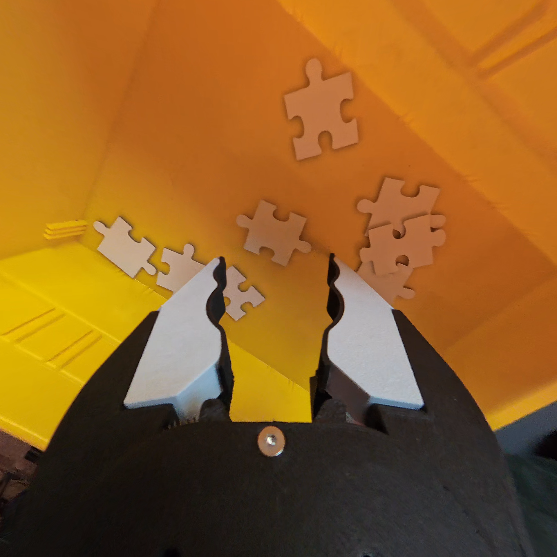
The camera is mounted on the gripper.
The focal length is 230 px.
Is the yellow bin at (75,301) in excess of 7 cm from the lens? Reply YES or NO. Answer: YES.
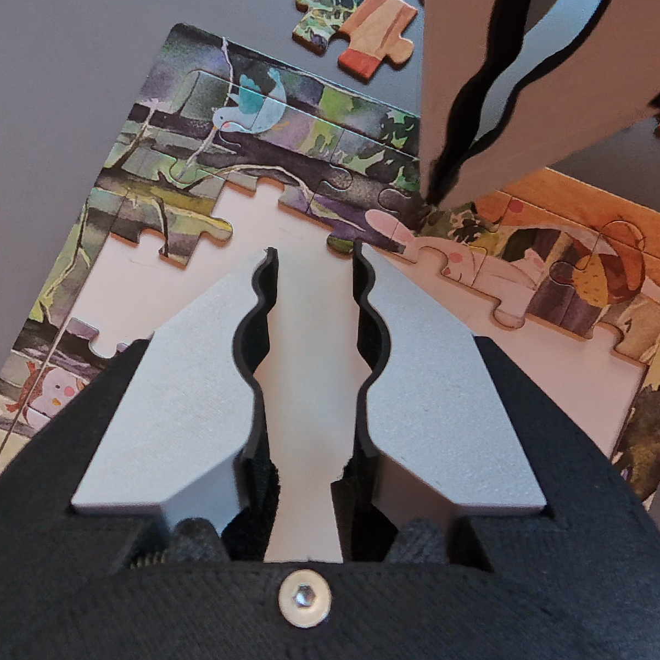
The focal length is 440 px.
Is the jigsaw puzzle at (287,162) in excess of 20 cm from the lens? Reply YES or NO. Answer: NO.
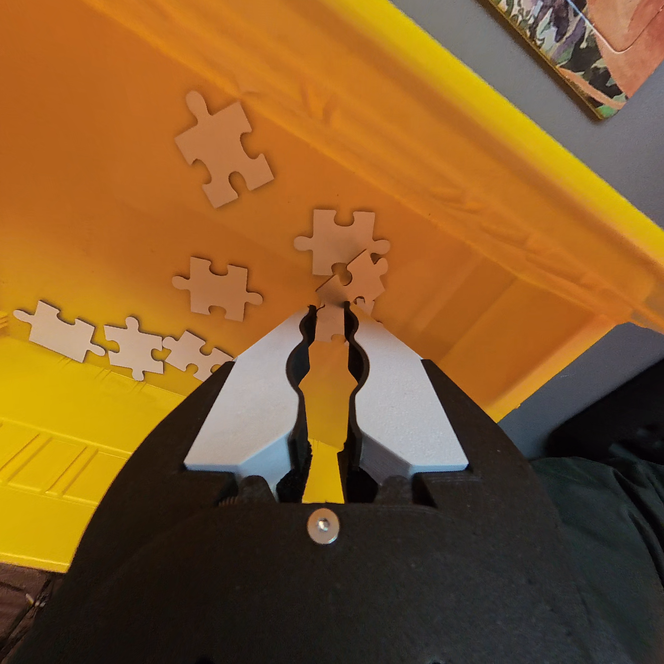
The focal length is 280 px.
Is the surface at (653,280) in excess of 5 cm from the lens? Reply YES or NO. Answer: YES.
